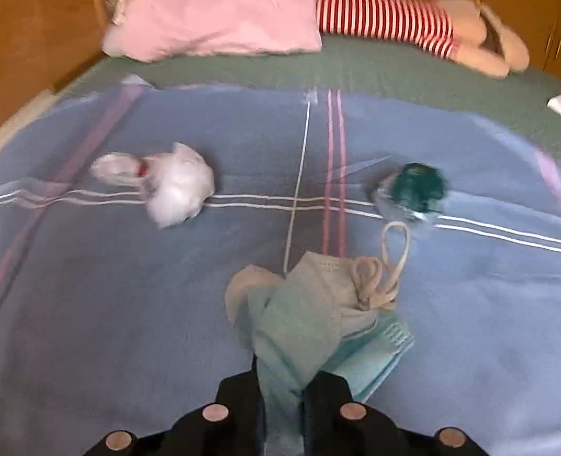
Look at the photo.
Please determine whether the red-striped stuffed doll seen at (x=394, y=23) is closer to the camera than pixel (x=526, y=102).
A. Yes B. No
B.
